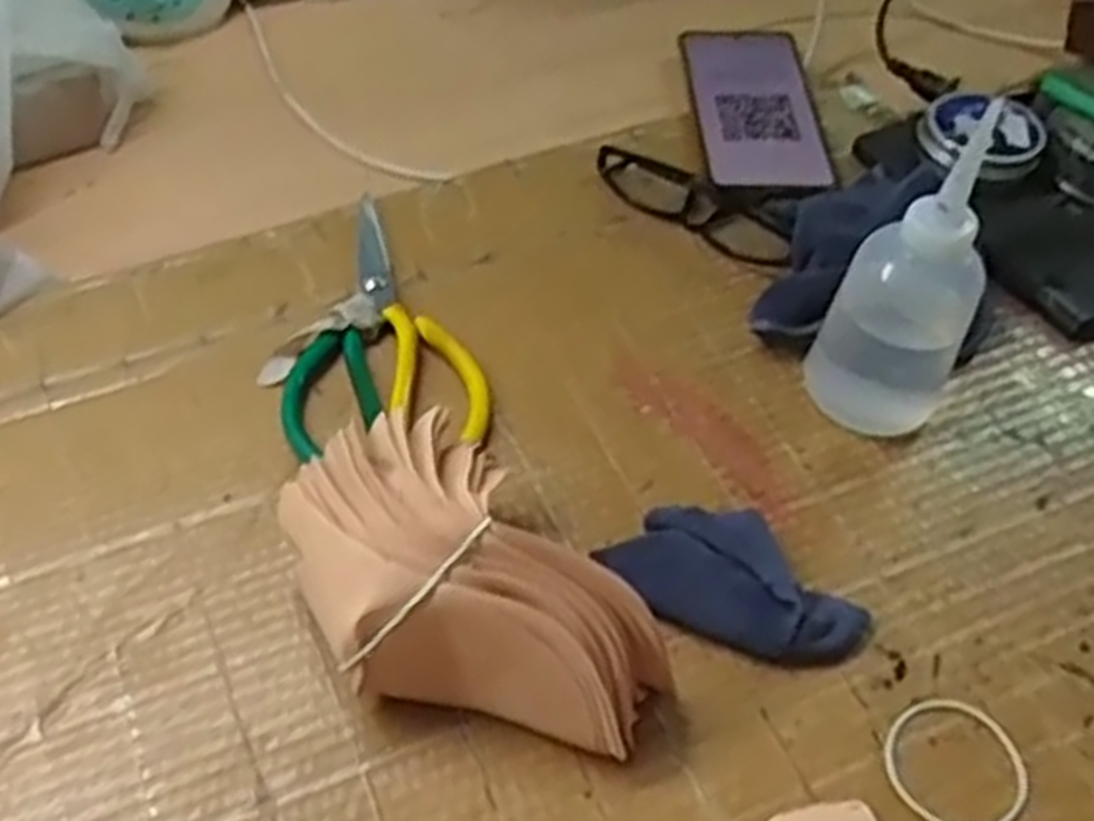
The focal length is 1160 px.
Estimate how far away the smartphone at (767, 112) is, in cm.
72.0
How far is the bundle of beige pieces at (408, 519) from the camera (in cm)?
47.0
